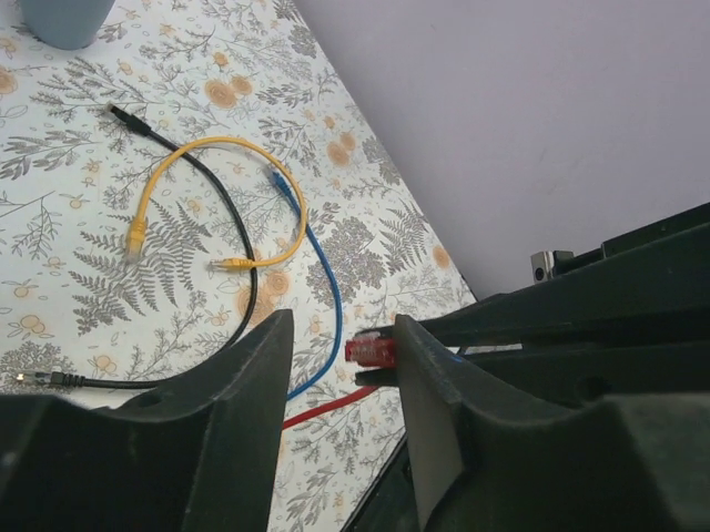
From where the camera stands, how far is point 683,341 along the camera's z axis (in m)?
0.13

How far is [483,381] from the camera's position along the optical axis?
0.09 m

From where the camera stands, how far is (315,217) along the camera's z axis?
558 millimetres

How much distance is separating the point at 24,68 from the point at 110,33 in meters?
0.10

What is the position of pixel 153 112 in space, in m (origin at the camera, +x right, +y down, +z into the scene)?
(-0.203, -0.166, 0.455)

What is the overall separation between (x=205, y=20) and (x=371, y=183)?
306 millimetres

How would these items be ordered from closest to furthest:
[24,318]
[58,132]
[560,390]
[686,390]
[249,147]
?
[686,390] → [560,390] → [24,318] → [58,132] → [249,147]

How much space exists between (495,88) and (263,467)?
2.145 feet

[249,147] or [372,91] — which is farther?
[372,91]

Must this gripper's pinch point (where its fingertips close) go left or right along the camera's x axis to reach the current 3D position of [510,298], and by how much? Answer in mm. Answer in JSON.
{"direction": "right", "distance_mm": 56}

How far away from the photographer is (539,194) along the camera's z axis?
0.66 m

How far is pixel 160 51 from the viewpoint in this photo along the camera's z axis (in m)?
0.49

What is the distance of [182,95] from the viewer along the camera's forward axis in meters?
0.49

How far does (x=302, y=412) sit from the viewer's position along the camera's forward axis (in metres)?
0.45

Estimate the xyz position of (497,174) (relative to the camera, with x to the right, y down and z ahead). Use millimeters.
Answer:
(236, -149, 676)

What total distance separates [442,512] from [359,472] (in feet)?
1.43

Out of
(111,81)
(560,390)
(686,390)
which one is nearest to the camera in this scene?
(686,390)

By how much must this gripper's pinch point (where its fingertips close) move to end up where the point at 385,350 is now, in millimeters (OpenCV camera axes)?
(15, 10, 3)

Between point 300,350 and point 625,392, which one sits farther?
point 300,350

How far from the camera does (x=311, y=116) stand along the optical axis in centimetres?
62.1

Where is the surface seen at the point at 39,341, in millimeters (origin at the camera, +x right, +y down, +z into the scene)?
(-231, 54, 324)

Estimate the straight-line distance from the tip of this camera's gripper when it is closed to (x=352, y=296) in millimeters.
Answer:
405

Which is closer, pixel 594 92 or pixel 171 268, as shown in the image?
pixel 171 268

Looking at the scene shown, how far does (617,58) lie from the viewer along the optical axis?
53.6cm

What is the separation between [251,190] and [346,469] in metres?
0.33

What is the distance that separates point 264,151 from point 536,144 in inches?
15.44

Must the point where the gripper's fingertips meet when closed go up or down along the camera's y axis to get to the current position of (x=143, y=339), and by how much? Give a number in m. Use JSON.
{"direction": "down", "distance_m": 0.042}
